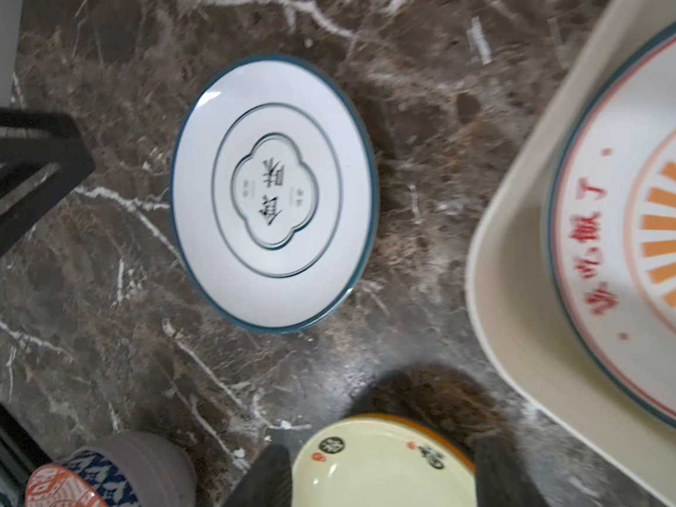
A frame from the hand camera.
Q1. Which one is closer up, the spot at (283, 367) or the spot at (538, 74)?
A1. spot at (538, 74)

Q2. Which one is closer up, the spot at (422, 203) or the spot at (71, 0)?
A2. spot at (422, 203)

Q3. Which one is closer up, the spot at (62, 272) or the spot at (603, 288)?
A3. spot at (603, 288)

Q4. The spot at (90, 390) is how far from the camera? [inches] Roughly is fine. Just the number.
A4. 18

